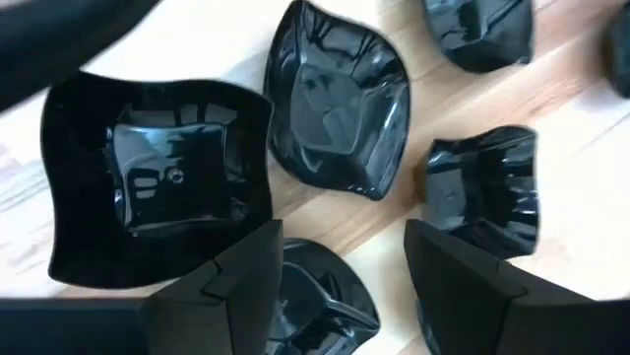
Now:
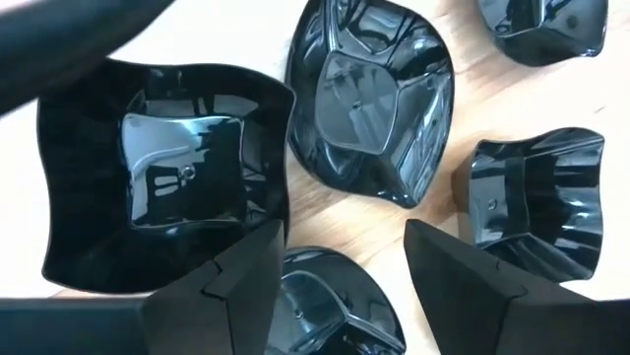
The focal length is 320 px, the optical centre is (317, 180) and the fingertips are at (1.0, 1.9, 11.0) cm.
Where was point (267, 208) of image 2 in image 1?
[251, 206]
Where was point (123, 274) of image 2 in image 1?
[123, 271]
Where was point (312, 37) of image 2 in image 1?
[285, 54]
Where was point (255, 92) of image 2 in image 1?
[236, 103]
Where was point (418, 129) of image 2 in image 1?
[381, 131]
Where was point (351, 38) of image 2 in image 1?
[320, 54]
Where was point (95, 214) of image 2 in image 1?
[94, 218]
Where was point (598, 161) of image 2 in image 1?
[534, 153]
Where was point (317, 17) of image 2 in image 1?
[289, 36]
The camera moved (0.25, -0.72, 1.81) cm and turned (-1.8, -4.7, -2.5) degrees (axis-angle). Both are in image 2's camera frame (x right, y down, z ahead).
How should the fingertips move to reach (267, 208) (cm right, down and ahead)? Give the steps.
Same point in image 1: (251, 206)
Lens distortion: small
With the camera's turn undone = (251, 206) rotated by (1.8, 4.7, 2.5) degrees = (277, 193)
Shift in y = 193 − 208 = -15 px
Pixels from centre = 193 − 180 = 13 px
Depth = (focal length × move down − pixels from centre × move ahead) ÷ shift = (320 × (-0.72) − 13 × 1.81) ÷ (-15) = (-230.4 − 23.53) ÷ (-15) = -253.93 ÷ (-15) = 16.9 cm
Right of the camera = (x − centre x) × depth ÷ focal length = (267 − 317) × 16.9 ÷ 320 = -2.6 cm
Down from the camera = (y − centre y) × depth ÷ focal length = (208 − 180) × 16.9 ÷ 320 = 1.5 cm
From the fingertips = (right, down, depth) − fingertips = (-2.6, 1.5, 16.9) − (1.0, 1.9, 11.0) = (-3.6, -0.4, 5.9) cm
Would closing now pinch that exact spot? no
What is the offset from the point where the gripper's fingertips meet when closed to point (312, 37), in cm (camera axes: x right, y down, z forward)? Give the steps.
Same point in image 1: (285, 54)
Lens distortion: small
With the camera's turn undone = (285, 54) rotated by (1.8, 4.7, 2.5) degrees = (317, 42)
Shift in x = 317 − 312 = 5 px, too small to triangulate
Depth ≈ 15.3 cm
Right of the camera = (x − centre x) × depth ÷ focal length = (312 − 317) × 15.3 ÷ 320 = -0.2 cm
Down from the camera = (y − centre y) × depth ÷ focal length = (37 − 180) × 15.3 ÷ 320 = -6.8 cm
From the fingertips = (right, down, depth) − fingertips = (-0.2, -6.8, 15.3) − (1.0, 1.9, 11.0) = (-1.2, -8.7, 4.3) cm
Would closing now pinch that exact spot? no
